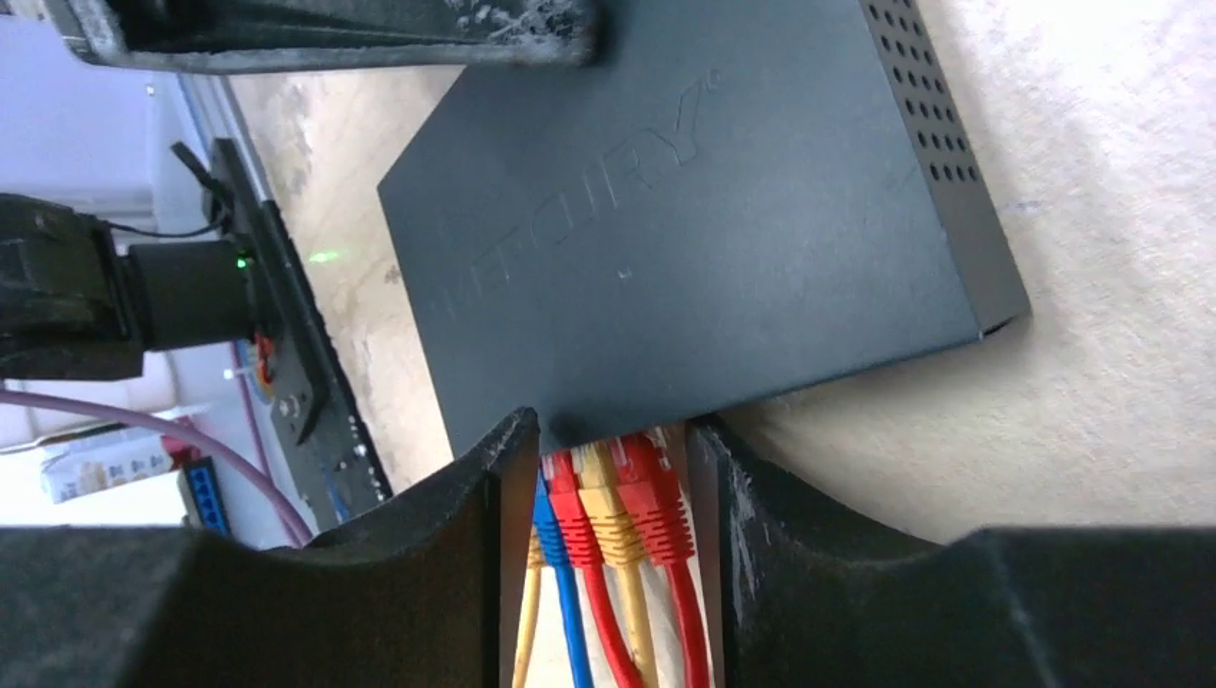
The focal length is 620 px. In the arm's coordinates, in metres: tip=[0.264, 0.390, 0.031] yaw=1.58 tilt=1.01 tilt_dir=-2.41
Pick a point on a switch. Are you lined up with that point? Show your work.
Switch: at (689, 215)
Where the gripper would land if lowered straight down: (611, 462)
Offset right in the image: about 0.031 m
Offset up in the image: about 0.056 m
Image right, in the arm's axes = (cos(yaw), sin(yaw)) = (cos(1.58), sin(1.58)) = (-0.009, 1.000)
Image up, in the arm's axes = (-sin(yaw), cos(yaw)) = (-1.000, -0.009)
Move = offset right * image right + offset up * image up = 0.031 * (-0.009, 1.000) + 0.056 * (-1.000, -0.009) = (-0.056, 0.030) m
Goal = tip + move = (0.264, 0.390) + (-0.056, 0.030) = (0.208, 0.420) m
Distance to move = sqrt((-0.056)^2 + 0.030^2) = 0.064 m
Lined up (within 0.02 m)? 0.064 >= 0.02, so no
